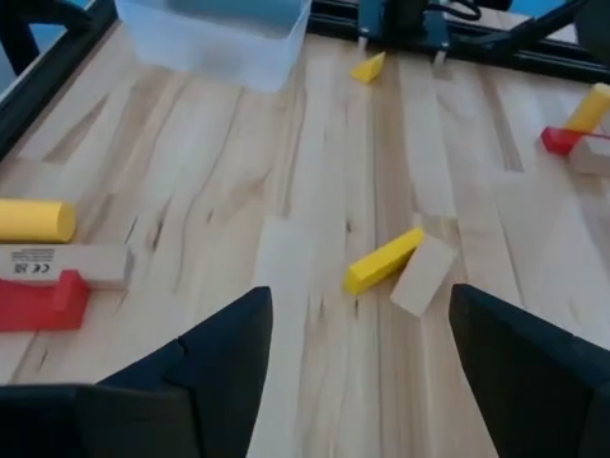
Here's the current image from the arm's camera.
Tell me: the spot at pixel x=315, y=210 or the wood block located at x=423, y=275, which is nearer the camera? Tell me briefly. The wood block located at x=423, y=275.
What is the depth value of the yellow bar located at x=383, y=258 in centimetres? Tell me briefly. About 31.2 centimeters.
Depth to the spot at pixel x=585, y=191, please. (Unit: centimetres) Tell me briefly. Its depth is about 42.4 centimeters.
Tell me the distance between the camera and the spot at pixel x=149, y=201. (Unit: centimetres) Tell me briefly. Roughly 35.1 centimeters.
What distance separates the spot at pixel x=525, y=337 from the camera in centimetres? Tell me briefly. The camera is 7.2 centimeters from the spot at pixel x=525, y=337.
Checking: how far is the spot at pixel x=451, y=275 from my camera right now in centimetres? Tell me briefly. About 33.8 centimeters from the camera.
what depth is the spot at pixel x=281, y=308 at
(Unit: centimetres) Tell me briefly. I'd estimate 30.3 centimeters.
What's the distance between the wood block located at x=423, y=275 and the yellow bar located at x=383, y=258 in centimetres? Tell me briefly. I get 3.4 centimeters.
